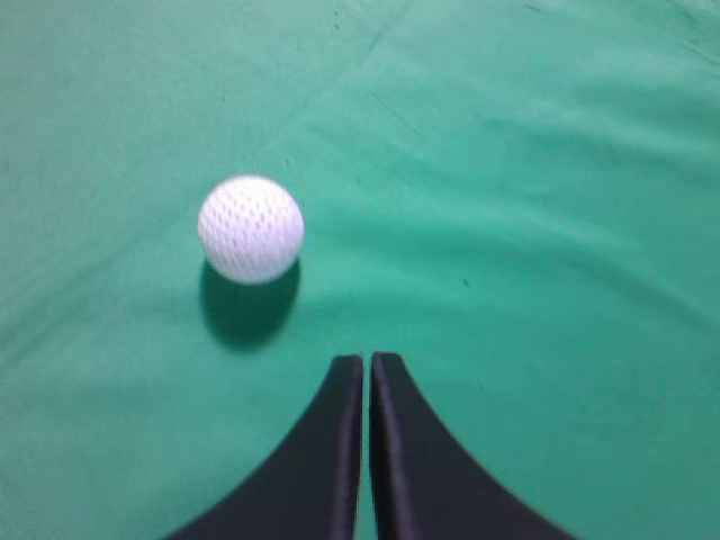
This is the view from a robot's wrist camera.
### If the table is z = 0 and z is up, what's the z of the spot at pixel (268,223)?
38 millimetres

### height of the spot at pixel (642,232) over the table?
0 millimetres

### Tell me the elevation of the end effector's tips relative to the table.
106 millimetres

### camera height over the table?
231 millimetres

